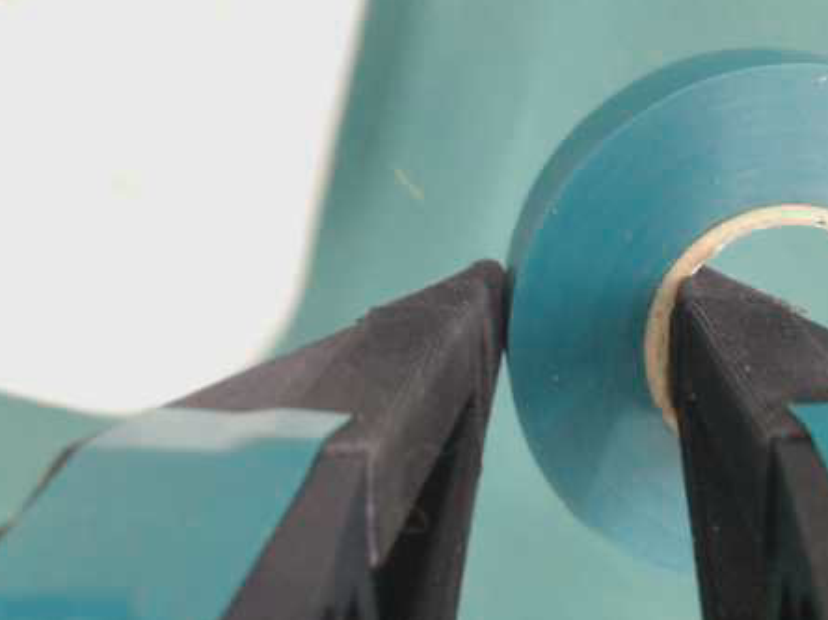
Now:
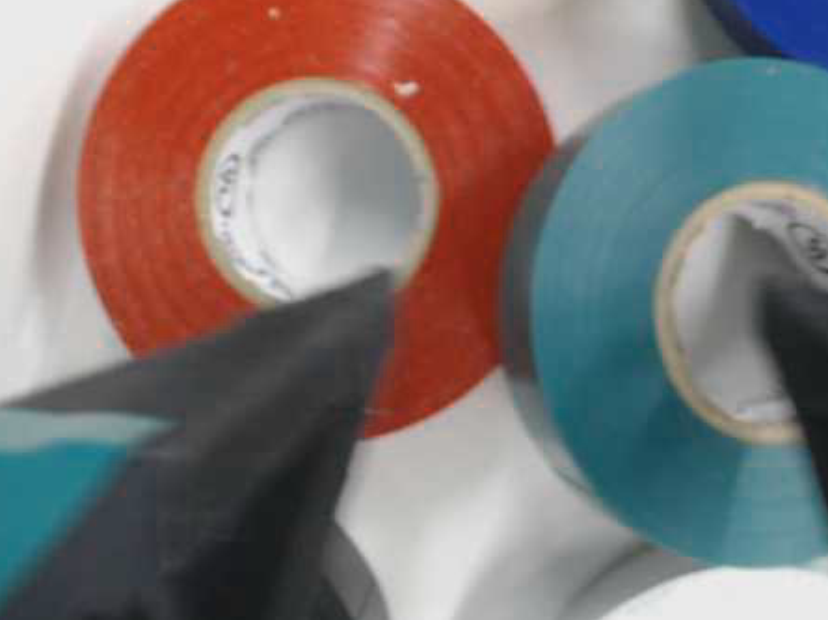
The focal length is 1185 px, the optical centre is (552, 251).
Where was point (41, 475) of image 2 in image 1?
on the gripper
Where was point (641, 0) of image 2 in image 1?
out of view
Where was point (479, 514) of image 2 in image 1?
out of view
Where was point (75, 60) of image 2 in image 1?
out of view
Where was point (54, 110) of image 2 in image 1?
out of view
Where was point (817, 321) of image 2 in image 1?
on the gripper
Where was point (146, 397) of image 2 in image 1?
on the gripper
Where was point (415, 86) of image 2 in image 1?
out of view
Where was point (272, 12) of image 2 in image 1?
out of view
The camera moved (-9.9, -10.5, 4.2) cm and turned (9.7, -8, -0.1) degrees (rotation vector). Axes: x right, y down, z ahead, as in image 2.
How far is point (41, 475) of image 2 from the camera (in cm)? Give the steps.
In image 1: it moves with the camera, so can't triangulate
Depth by eye ≈ 9.5 cm
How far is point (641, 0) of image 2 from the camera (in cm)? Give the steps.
In image 1: out of view, so can't triangulate
Depth by eye ≈ 19.1 cm
